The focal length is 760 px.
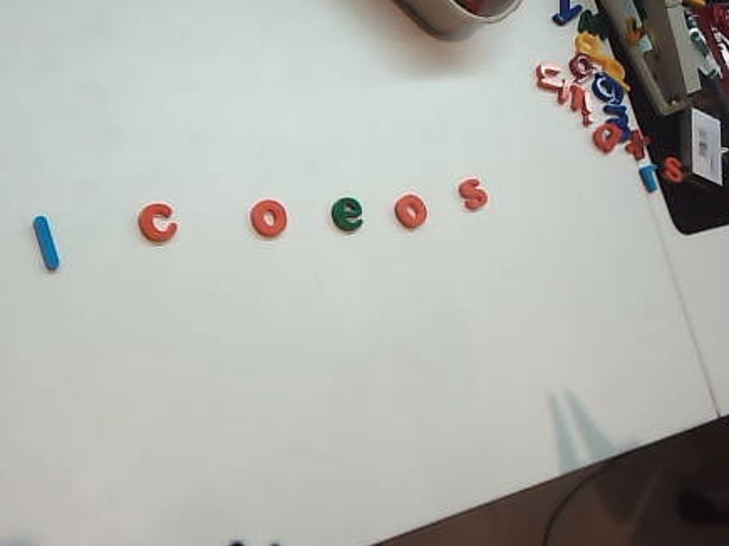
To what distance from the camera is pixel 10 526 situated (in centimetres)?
39.0

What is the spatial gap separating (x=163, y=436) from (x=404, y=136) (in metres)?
0.283

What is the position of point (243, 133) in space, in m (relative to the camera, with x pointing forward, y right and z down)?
(0.512, -0.082, -0.095)

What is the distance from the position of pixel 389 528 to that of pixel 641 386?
0.257 meters

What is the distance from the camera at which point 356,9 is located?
1.915ft

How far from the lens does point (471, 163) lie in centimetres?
60.0

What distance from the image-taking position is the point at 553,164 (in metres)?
0.642

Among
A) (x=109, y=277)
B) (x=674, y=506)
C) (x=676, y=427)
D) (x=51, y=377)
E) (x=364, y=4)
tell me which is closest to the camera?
(x=51, y=377)

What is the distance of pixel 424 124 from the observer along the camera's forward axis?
587mm

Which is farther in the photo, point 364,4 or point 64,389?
point 364,4

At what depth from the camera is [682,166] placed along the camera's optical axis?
0.703 meters

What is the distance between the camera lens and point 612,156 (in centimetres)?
67.8

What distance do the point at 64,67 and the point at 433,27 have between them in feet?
0.957

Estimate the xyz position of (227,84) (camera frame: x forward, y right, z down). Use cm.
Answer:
(51.5, -9.4, -12.9)

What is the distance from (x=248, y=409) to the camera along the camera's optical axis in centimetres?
46.6

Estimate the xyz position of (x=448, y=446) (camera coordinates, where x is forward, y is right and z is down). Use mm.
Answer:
(527, 57, 119)

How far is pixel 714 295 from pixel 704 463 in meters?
1.265

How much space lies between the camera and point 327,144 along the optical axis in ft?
1.777

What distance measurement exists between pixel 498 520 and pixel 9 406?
1261 mm

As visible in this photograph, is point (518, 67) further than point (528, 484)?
Yes

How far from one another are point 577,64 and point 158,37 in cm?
37.3

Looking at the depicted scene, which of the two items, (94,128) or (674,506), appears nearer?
(94,128)

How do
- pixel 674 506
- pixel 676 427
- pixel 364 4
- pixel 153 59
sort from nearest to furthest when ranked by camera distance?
pixel 153 59 → pixel 364 4 → pixel 676 427 → pixel 674 506
